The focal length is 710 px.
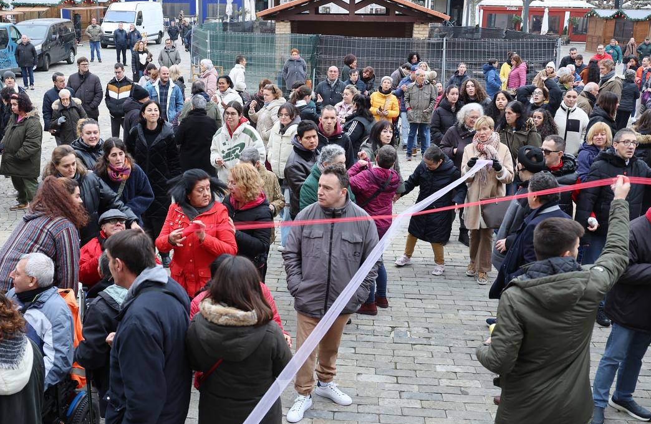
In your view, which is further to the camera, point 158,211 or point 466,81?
point 466,81

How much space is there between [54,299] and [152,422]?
1244 millimetres

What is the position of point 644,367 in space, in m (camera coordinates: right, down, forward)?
(2.80, 1.36, 6.14)

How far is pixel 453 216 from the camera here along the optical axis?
7.90m

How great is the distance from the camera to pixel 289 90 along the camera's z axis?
1601 cm

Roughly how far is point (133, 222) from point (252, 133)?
293cm

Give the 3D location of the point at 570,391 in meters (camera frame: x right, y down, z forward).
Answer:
(1.30, 0.95, 3.70)

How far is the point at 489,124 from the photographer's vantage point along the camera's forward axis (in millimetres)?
7472

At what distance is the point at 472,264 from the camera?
823cm

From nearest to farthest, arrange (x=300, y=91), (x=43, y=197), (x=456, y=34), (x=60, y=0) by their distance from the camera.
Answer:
(x=43, y=197), (x=300, y=91), (x=456, y=34), (x=60, y=0)

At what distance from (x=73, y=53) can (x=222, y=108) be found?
20.9 m

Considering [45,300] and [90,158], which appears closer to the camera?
[45,300]

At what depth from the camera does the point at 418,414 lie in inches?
210

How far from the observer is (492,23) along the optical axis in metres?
53.5

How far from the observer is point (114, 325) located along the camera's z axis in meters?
3.88

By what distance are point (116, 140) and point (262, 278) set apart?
1.85 meters

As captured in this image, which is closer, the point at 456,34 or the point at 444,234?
the point at 444,234

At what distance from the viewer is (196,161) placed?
28.3ft

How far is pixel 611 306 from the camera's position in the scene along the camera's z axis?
16.4 feet

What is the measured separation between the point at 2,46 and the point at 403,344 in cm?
1999

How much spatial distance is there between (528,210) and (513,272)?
62 centimetres

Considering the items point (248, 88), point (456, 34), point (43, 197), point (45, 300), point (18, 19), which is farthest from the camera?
point (18, 19)

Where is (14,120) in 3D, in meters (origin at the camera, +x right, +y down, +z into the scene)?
(-4.22, -1.25, 9.73)
